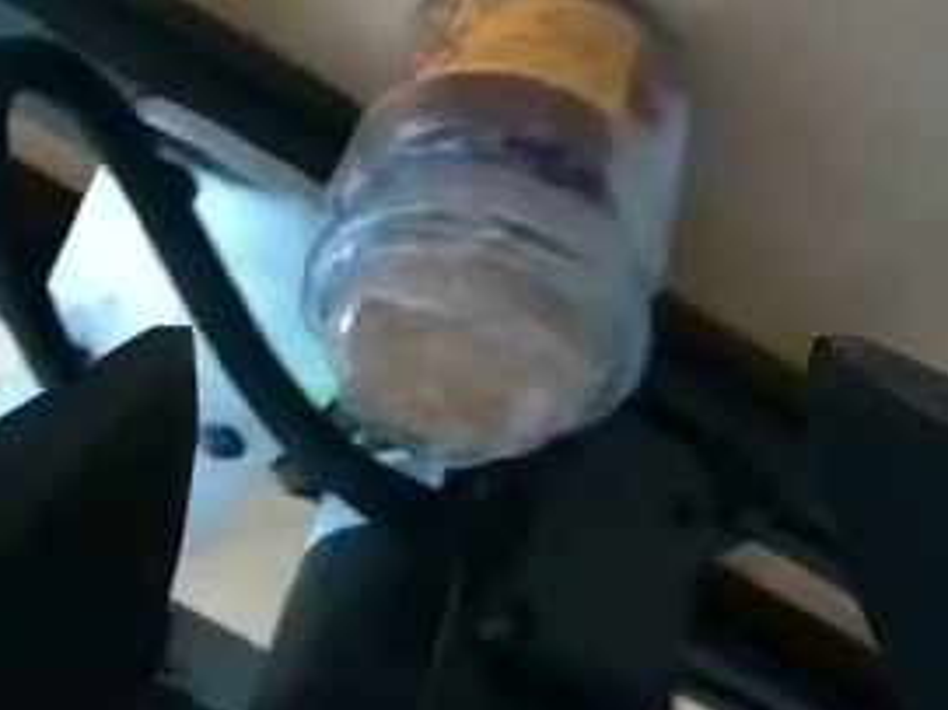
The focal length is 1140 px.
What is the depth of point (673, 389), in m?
0.19
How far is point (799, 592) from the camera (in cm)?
23.3
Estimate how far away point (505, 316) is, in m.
0.13
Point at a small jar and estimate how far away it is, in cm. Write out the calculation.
Position in the image: (487, 253)
Edges: (336, 178), (665, 246)
Size in the image = sqrt((665 - 336)^2 + (246 - 178)^2) = 336 px
Real size ≈ 4.1 cm
Distance from the camera = focal length * real size / size in the image = 1140 * 4.1 / 336 = 13.9 cm
